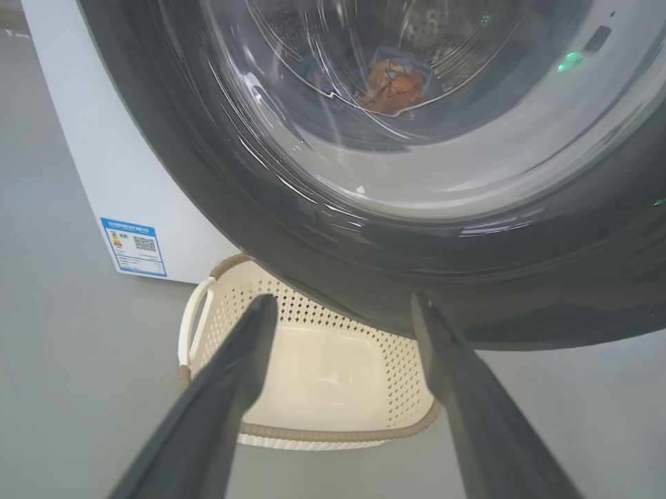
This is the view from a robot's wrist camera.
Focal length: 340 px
The camera is separated from point (x=55, y=411) by 408 mm.
distance from point (x=34, y=352) to point (x=532, y=362) is roughly 757 mm
The camera sees point (x=317, y=423) at a depth of 456 mm.
Going straight from point (x=317, y=423) to point (x=348, y=459) covers 58 mm.
Seen from the camera, point (x=34, y=352) lies at a depth of 450 mm.
The segment joining point (x=202, y=34) and point (x=55, y=411) has a length of 447 mm.
